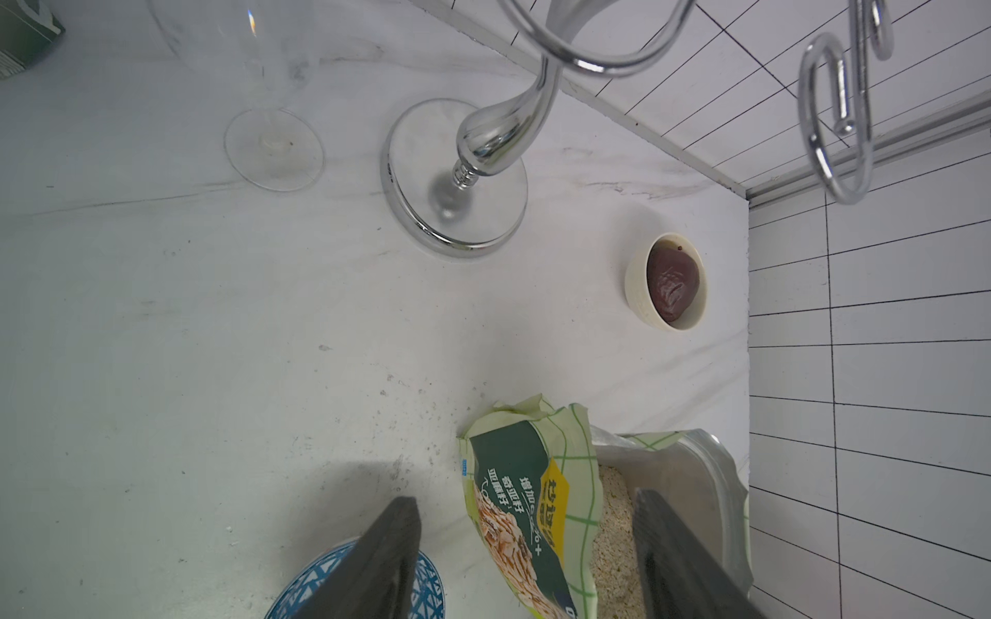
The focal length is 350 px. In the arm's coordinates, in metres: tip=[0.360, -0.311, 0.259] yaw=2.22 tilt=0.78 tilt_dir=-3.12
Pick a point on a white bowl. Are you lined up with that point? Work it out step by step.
White bowl: pixel (638, 295)
Spot straight below the gripper: (374, 408)
Error right in the image: about 0.267 m
Error up in the image: about 0.106 m
Image right, in the arm's axes = (cos(yaw), sin(yaw)) = (cos(2.22), sin(2.22)) = (-0.605, 0.797)
Image up, in the arm's axes = (-sin(yaw), cos(yaw)) = (-0.797, -0.605)
Move = error right * image right + error up * image up = 0.267 * (-0.605, 0.797) + 0.106 * (-0.797, -0.605) = (-0.246, 0.149) m
New position = tip + move = (0.360, -0.311) + (-0.246, 0.149) = (0.114, -0.162) m
Distance to move = sqrt((-0.246)^2 + 0.149^2) = 0.288 m
Lined up (within 0.02 m)? 0.288 >= 0.02, so no
